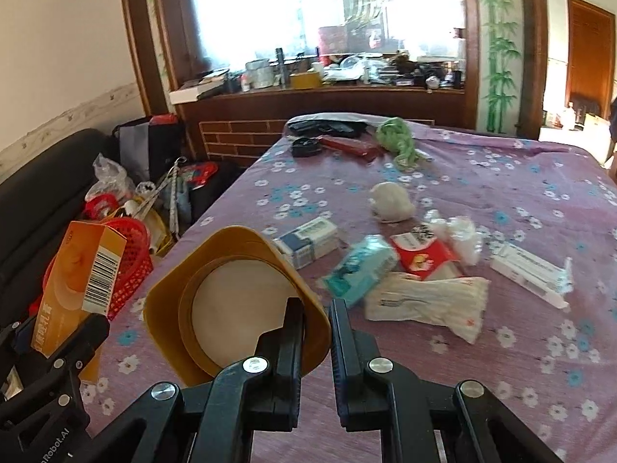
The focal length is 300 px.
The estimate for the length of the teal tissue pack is 7.8 cm.
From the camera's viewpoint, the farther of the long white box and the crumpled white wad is the crumpled white wad.
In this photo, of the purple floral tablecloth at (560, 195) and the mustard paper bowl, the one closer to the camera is the mustard paper bowl.
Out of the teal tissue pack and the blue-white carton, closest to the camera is the teal tissue pack.
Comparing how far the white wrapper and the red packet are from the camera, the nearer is the white wrapper.
